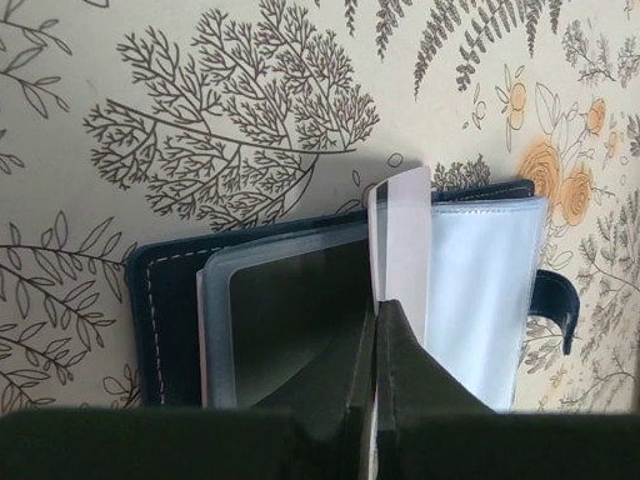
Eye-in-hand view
depth difference (the spot at pixel (x=618, y=94) farther than the spot at pixel (x=359, y=339)): 0.142 m
measured depth of the spot at pixel (x=281, y=113): 0.132 m
farthest of the spot at pixel (x=88, y=128) and the spot at pixel (x=554, y=178): the spot at pixel (x=554, y=178)
depth of the spot at pixel (x=33, y=151): 0.101 m
direct distance the spot at pixel (x=281, y=113)–the spot at pixel (x=554, y=178): 0.147 m
the spot at pixel (x=513, y=96) camera range: 0.192 m
distance from the spot at pixel (x=513, y=96) to the spot at pixel (x=618, y=94): 0.098 m
